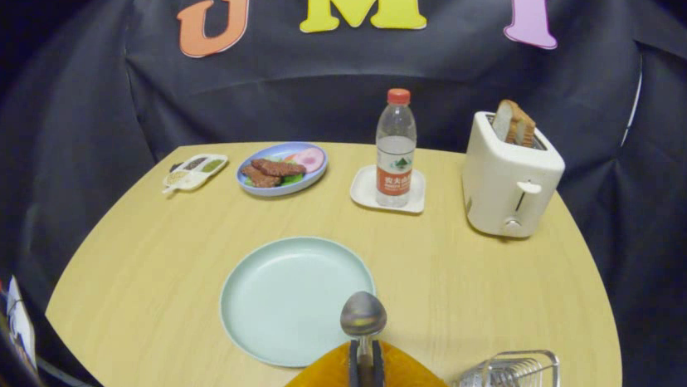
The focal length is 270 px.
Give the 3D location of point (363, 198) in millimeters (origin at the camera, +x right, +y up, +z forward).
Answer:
(38, -10, 502)

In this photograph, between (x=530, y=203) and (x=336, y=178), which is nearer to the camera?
(x=530, y=203)

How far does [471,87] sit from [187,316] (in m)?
0.853

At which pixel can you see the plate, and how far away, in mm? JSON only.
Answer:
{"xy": [285, 301], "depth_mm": 322}

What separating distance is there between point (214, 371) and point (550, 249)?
0.556 meters

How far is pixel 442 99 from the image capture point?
667 millimetres

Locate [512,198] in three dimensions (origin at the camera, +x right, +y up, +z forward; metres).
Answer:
(0.239, 0.000, 0.328)

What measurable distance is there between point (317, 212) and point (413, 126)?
240 millimetres

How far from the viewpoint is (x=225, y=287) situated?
1.058ft

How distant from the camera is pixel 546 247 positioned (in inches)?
13.82

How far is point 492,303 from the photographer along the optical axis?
287 mm

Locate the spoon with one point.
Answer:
(364, 316)

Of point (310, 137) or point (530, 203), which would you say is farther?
point (310, 137)

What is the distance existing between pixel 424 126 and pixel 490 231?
45.4 centimetres

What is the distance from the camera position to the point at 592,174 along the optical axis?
1.946 feet

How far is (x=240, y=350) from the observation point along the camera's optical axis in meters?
0.261

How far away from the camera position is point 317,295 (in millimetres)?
329

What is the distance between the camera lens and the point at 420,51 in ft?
1.979

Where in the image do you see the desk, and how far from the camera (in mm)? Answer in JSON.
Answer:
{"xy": [165, 296], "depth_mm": 332}

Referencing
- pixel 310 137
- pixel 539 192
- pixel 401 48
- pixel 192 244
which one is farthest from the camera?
pixel 310 137
